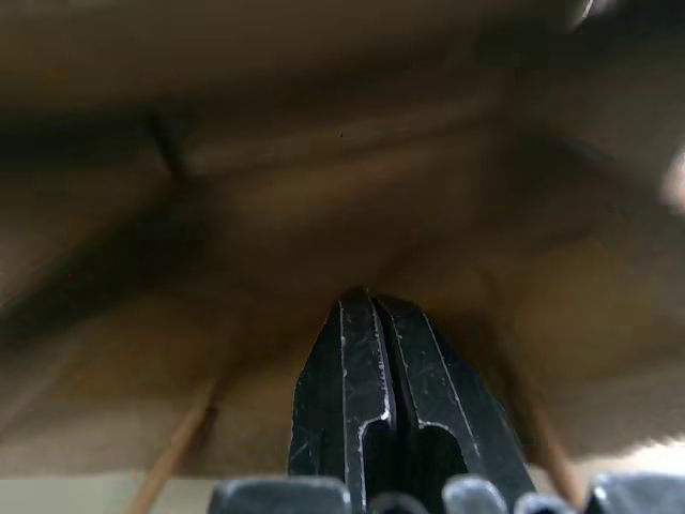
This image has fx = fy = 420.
lens-to-spot at pixel (421, 329) distance:
7.6 cm
range to the spot at pixel (374, 296):
8.8 cm
the spot at pixel (413, 328) range from camera:
7.5 cm
farther item, the spot at pixel (568, 489) vs the spot at pixel (618, 280):
the spot at pixel (618, 280)
the spot at pixel (566, 429) z-depth:
7.4 cm
Distance (the spot at pixel (568, 489), the spot at pixel (566, 429)):
1.0 cm
